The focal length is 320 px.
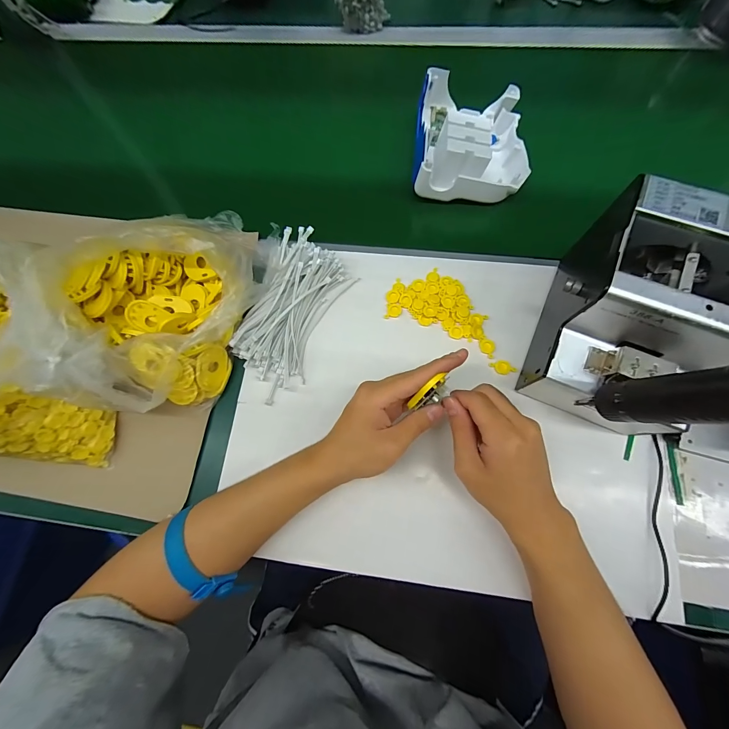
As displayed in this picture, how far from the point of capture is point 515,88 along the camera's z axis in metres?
0.459

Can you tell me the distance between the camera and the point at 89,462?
36.9 cm

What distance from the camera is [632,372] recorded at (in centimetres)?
27.6

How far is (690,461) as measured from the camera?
0.346 metres

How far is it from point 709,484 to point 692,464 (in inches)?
0.92

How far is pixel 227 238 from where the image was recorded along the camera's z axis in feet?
1.342

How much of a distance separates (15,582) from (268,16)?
4.131ft

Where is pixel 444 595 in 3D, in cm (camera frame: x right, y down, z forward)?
(10.3, 29.5, 41.6)

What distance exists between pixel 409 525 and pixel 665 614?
0.248 meters

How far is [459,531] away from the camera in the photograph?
36.3 cm

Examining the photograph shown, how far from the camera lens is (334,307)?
16.38 inches

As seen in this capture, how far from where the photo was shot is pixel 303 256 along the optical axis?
16.01 inches

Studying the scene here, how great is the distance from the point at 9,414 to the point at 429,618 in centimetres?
51.0

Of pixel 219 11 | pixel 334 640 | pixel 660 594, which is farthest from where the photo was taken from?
pixel 219 11

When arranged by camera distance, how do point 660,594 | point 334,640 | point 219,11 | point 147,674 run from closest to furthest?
point 147,674 < point 660,594 < point 334,640 < point 219,11

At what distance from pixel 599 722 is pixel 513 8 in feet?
3.176

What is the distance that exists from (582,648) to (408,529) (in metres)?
0.173

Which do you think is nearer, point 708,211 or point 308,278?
point 708,211

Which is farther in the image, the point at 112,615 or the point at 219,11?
the point at 219,11

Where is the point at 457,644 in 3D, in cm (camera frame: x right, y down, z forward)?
(11.7, 35.2, 40.8)

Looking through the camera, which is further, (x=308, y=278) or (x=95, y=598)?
(x=308, y=278)

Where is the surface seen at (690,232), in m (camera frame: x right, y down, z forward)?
(0.269, -0.109, 0.269)

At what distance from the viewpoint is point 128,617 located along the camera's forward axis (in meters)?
0.271
